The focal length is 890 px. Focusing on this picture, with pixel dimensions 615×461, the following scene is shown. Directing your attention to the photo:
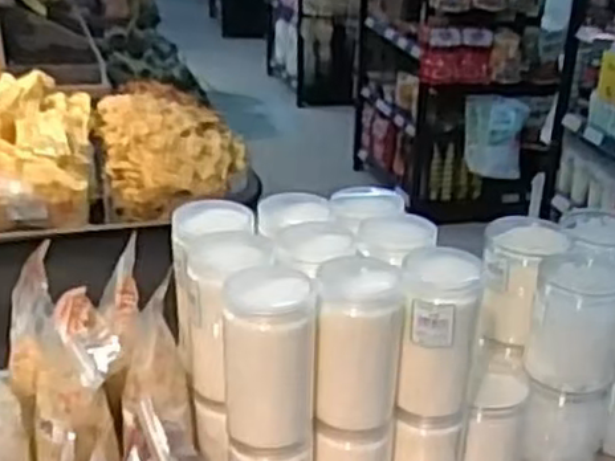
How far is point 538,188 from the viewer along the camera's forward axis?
2807 mm

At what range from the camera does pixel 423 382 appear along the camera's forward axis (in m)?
0.68

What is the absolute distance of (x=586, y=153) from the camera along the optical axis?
2734mm

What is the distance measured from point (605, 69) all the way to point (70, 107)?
1.47 metres

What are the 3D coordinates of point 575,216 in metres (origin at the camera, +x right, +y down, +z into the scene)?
(0.269, -0.015, 0.875)

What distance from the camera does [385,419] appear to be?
2.245 ft

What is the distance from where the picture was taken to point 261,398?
0.64 meters

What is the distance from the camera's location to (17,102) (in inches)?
95.84

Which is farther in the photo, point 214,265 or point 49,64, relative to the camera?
point 49,64

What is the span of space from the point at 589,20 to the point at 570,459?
2108mm

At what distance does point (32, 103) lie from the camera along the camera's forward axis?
7.930 ft

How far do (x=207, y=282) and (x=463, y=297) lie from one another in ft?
0.61

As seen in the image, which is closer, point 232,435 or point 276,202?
point 232,435

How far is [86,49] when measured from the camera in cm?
272.4

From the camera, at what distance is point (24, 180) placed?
2.34 meters

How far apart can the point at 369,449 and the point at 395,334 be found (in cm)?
10.4

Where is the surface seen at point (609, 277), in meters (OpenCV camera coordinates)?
(0.259, 0.039, 0.742)

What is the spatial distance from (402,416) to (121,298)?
24.2 cm

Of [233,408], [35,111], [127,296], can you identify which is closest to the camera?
[233,408]

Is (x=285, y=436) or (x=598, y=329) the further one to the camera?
(x=598, y=329)

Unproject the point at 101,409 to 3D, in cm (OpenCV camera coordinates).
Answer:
(-15.2, 13.5, 68.4)

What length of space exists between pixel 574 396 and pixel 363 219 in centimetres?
25.3

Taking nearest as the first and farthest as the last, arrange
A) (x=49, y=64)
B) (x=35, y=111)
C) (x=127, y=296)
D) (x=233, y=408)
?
(x=233, y=408)
(x=127, y=296)
(x=35, y=111)
(x=49, y=64)
